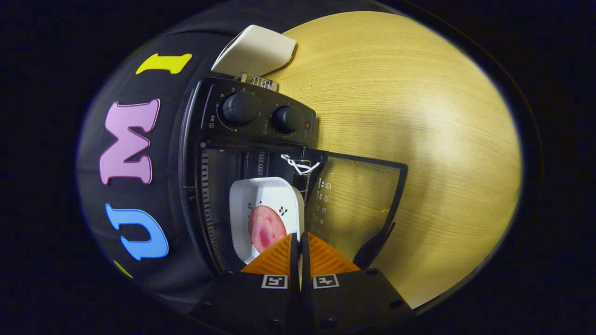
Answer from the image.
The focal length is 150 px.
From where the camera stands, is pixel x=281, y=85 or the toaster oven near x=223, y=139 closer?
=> The toaster oven near x=223, y=139, I think.
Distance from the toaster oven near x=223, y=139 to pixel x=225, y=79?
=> ~0.071 meters
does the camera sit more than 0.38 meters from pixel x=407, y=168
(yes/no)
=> No.
